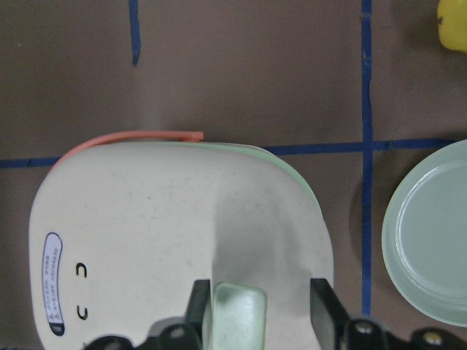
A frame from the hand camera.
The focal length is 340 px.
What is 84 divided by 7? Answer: 84 divided by 7 is 12.
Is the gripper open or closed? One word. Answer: Open
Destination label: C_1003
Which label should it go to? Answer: Label C_1003
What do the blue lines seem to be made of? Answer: The blue lines seem to be made of adhesive tape.
I need to line up with the spot at <238, 317>. How far sideways? [cm] Return JSON. Count right as positive. Answer: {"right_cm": -1.1}
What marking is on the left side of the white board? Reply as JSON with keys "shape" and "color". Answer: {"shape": "oval label", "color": "blue and white"}
